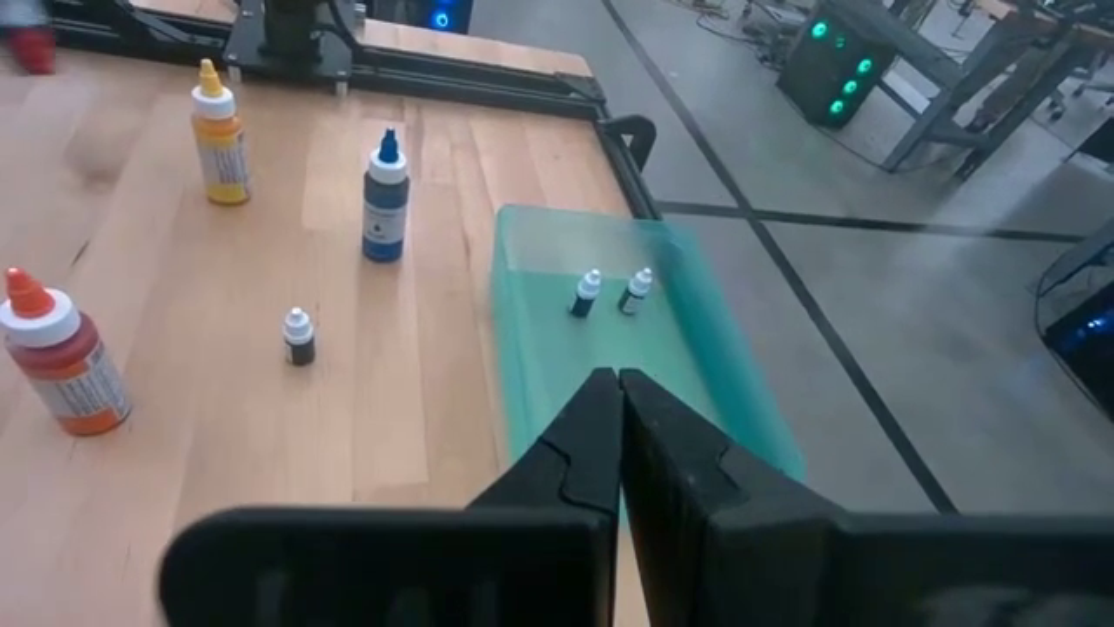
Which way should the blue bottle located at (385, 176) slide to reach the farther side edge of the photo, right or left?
Right.
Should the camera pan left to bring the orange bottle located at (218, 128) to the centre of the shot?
Yes.
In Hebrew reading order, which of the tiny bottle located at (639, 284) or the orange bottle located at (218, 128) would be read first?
The tiny bottle.
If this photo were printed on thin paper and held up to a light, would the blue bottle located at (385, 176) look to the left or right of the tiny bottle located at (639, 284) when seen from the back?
Right.
